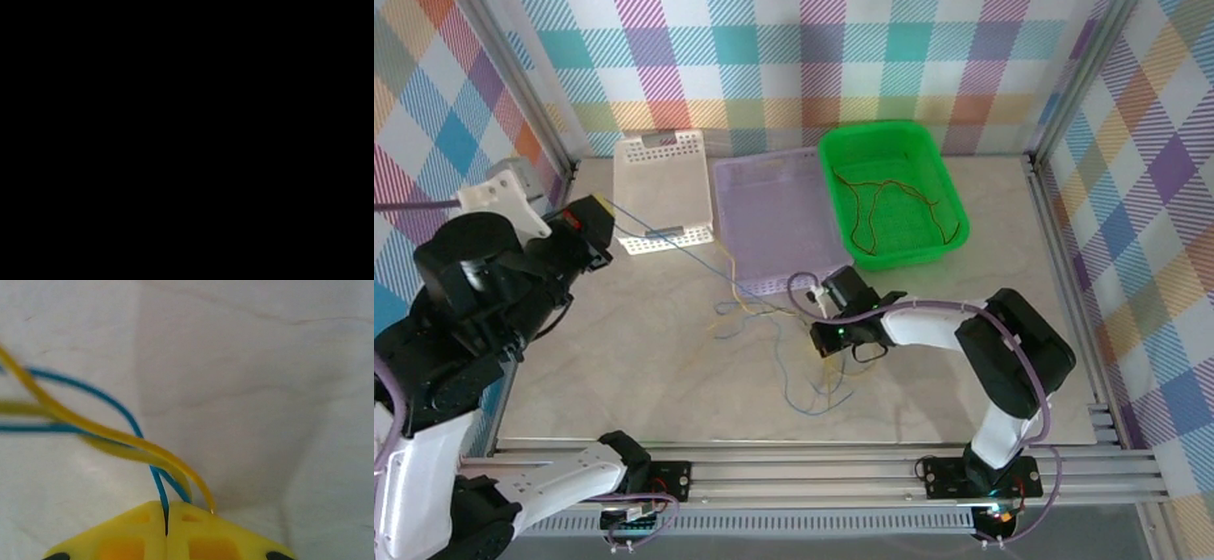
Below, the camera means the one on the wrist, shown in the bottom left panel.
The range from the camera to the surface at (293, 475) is 9 cm.
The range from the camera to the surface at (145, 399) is 10 cm.
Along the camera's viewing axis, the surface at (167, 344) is 10 cm out.
